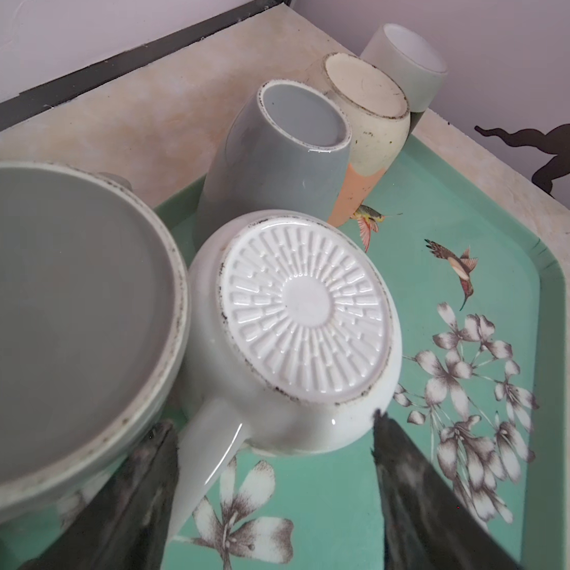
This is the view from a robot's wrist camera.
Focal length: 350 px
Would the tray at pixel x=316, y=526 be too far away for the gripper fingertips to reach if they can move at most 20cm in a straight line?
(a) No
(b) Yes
(a)
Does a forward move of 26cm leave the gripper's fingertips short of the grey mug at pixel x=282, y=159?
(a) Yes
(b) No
(b)
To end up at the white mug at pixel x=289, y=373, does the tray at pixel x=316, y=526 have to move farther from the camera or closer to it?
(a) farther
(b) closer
(b)
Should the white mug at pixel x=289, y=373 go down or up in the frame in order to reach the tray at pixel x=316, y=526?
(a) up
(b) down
(b)
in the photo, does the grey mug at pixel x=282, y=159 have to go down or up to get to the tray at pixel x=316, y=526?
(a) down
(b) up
(a)
